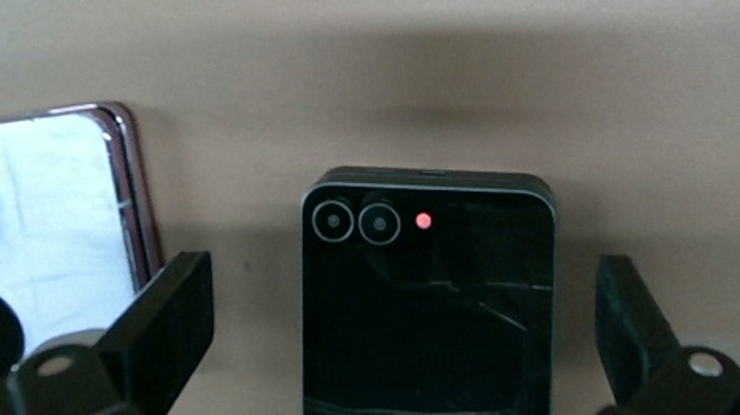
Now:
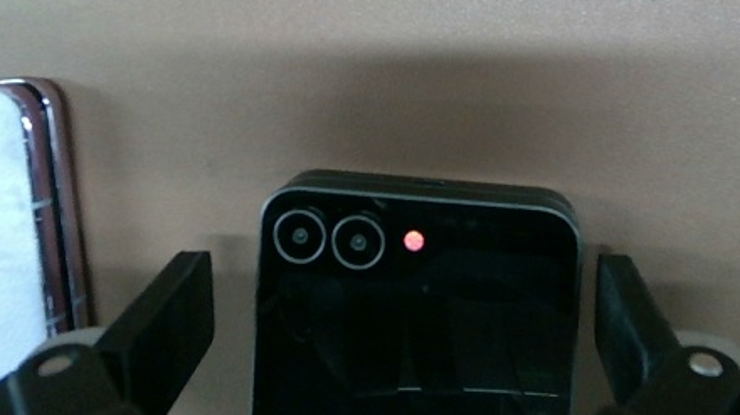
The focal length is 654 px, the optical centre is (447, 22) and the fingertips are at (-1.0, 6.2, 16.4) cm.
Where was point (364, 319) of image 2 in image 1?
[387, 284]
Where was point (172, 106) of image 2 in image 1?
[221, 119]
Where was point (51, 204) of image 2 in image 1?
[131, 203]
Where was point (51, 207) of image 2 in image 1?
[131, 205]
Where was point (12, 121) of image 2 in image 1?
[97, 140]
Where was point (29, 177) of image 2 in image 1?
[113, 183]
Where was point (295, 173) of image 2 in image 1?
[325, 168]
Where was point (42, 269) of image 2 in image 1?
[129, 255]
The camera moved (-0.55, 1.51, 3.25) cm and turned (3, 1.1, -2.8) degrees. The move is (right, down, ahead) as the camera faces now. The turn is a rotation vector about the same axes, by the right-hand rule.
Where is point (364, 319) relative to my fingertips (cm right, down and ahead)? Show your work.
In image 1: (387, 284)
Lens distortion: small
With the camera's turn undone = (387, 284) rotated by (-3, -1.1, 2.8) degrees = (359, 322)
Disparity in x = 359 - 364 = -5 px, too small to triangulate
Depth ≈ 14.2 cm
Right of the camera = (x - centre x) × depth / focal length = (364 - 447) × 14.2 / 654 = -1.8 cm
Down from the camera = (y - centre y) × depth / focal length = (319 - 22) × 14.2 / 654 = 6.4 cm
Offset = (right, down, depth) - fingertips = (-1.8, 6.4, 14.2) - (-1.0, 6.2, 16.4) = (-0.8, 0.2, -2.2) cm
Is that point where the fingertips would close? yes
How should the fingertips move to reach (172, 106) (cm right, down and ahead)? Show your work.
In image 1: (221, 119)
Lens distortion: small
With the camera's turn undone = (221, 119) rotated by (-3, -1.1, 2.8) degrees = (199, 143)
Disparity in y = 143 - 106 = 37 px
Pixels from centre = 143 - 22 = 121 px
Depth = (focal length × move down - pixels from centre × move ahead) / disparity = (654 × 1.51 - 121 × 3.25) / 37 = (987.54 - 393.25) / 37 = 594.29 / 37 = 16.1 cm
Right of the camera = (x - centre x) × depth / focal length = (172 - 447) × 16.1 / 654 = -6.8 cm
Down from the camera = (y - centre y) × depth / focal length = (106 - 22) × 16.1 / 654 = 2.1 cm
Offset = (right, down, depth) - fingertips = (-6.8, 2.1, 16.1) - (-1.0, 6.2, 16.4) = (-5.8, -4.1, -0.3) cm
Is that point where the fingertips would close? no
